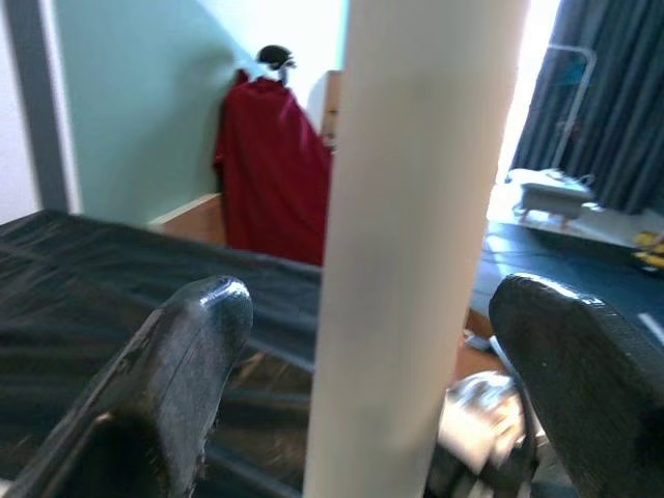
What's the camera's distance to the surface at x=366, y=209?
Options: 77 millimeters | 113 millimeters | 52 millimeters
77 millimeters
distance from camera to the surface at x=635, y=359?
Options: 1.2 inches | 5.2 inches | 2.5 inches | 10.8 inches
2.5 inches
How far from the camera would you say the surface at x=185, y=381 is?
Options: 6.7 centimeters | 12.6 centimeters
6.7 centimeters
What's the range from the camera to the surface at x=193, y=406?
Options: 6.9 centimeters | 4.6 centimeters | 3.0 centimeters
6.9 centimeters
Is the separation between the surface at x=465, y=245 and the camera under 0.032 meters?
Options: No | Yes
No
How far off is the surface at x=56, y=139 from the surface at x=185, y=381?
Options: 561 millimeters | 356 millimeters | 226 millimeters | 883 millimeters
883 millimeters
